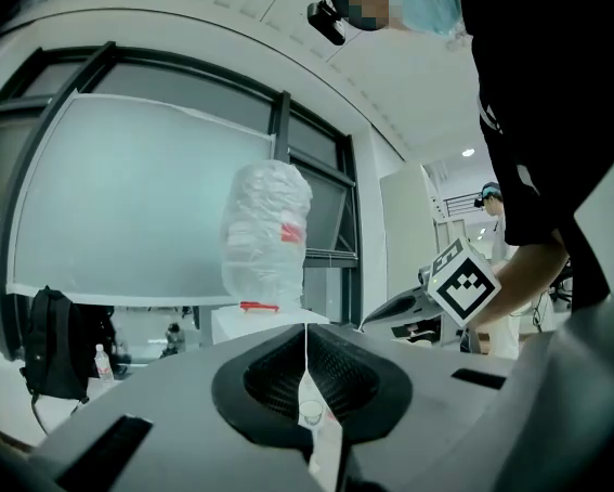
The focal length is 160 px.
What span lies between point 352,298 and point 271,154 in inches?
62.16

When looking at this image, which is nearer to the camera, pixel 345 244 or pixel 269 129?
pixel 269 129

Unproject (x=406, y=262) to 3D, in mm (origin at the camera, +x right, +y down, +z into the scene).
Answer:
(883, 150, 1318)

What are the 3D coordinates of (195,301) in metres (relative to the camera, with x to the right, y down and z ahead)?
(-0.693, 0.349, 0.870)

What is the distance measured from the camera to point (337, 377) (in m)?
0.076

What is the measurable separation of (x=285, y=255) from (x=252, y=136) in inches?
48.83

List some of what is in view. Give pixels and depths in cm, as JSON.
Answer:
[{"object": "dispenser", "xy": [259, 302], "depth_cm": 44.6}]

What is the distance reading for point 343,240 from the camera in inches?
65.06

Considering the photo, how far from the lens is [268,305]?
1.501ft

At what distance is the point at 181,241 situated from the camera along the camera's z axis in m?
0.867

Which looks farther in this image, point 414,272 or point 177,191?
point 414,272

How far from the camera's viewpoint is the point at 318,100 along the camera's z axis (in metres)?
1.380

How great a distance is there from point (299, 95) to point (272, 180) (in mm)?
1581

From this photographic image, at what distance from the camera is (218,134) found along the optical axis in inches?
39.84

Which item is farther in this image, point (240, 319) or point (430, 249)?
point (430, 249)

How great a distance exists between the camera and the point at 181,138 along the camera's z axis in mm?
855

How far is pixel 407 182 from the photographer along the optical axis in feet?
4.499

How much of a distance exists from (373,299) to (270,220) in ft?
4.600
